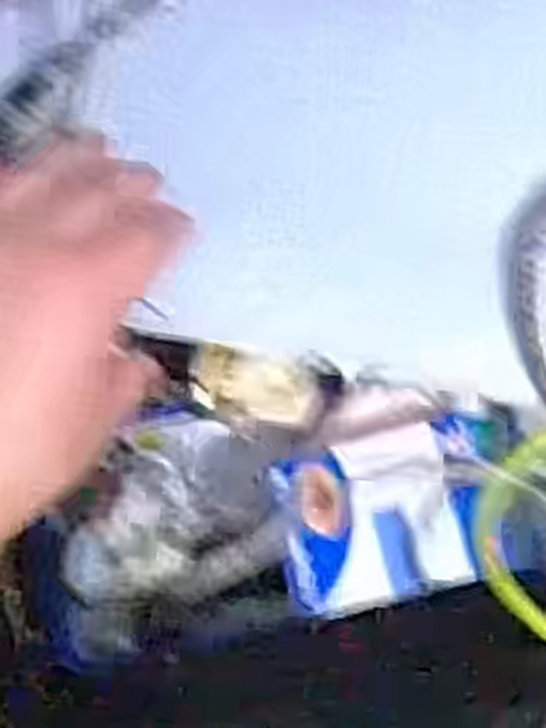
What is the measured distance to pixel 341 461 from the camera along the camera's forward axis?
42.6 cm

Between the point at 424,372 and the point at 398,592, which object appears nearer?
the point at 398,592

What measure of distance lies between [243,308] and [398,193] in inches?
3.20

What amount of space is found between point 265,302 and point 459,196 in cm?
9.3

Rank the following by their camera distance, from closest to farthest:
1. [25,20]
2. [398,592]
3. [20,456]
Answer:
[20,456] < [398,592] < [25,20]

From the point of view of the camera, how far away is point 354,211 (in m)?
0.519

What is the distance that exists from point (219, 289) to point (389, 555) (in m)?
0.153

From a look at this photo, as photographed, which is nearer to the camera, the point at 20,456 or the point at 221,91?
the point at 20,456

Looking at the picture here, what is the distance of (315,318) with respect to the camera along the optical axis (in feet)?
1.711

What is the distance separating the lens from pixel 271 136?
51.7cm

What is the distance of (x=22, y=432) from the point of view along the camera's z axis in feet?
1.188

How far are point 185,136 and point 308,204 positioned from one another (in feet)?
0.186

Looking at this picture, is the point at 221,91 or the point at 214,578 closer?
the point at 214,578

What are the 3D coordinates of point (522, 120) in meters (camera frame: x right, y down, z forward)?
(0.102, -0.099, 0.500)

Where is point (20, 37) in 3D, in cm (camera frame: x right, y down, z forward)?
(-9.8, -12.7, 50.4)

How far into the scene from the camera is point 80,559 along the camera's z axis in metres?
0.429

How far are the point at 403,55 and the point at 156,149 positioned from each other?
107 millimetres

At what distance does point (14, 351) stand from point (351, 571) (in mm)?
144

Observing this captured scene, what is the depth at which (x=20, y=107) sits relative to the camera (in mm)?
506

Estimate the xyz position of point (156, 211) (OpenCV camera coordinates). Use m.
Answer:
(-0.038, -0.049, 0.411)

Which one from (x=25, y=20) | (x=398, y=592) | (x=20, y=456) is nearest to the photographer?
(x=20, y=456)

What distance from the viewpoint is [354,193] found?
518mm

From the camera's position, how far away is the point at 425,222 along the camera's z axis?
51.6 centimetres
